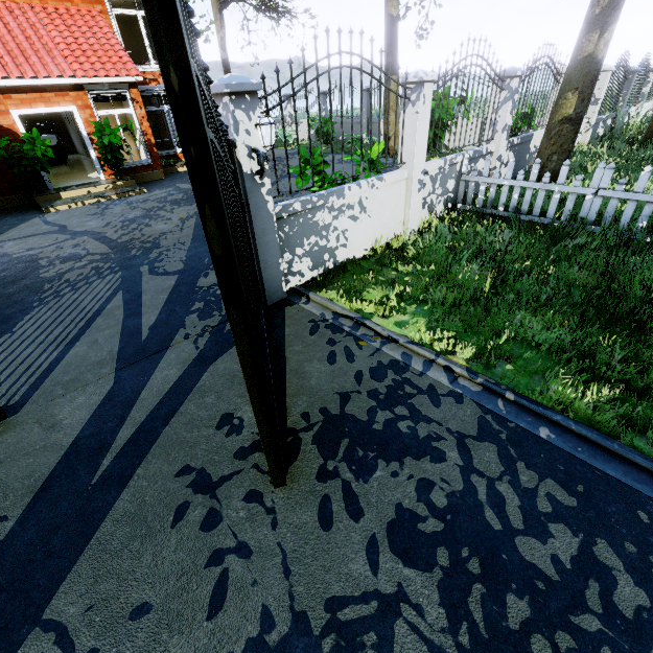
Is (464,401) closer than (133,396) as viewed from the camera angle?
Yes

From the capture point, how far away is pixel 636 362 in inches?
128

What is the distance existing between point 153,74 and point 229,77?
14269 millimetres

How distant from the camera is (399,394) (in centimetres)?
323

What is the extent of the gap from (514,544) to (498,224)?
5268 mm

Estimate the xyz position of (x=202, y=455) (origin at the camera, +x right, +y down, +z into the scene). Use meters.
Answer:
(-1.04, 1.07, 2.78)

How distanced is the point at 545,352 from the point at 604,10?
284 inches

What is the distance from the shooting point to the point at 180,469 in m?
2.68

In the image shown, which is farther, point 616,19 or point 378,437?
point 616,19

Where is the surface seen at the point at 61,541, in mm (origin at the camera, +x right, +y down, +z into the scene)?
(-1816, 1473, 2270)

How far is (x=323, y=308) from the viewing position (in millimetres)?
4639

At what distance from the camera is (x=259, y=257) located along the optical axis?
4.35 metres

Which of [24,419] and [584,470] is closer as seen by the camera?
[584,470]

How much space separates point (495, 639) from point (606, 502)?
1.26m

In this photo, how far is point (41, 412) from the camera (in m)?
3.28

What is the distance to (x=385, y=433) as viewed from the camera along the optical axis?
2.86 metres

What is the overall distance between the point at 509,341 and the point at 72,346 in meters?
5.29

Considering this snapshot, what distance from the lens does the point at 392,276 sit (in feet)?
17.4

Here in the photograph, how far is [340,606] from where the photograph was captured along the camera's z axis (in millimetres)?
1901

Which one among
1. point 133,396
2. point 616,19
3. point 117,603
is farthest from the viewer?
point 616,19

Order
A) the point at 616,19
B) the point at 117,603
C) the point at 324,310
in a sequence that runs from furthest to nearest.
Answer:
the point at 616,19
the point at 324,310
the point at 117,603

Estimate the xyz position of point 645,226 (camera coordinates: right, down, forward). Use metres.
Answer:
(4.99, -1.57, 5.27)

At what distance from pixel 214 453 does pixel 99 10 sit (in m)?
16.9
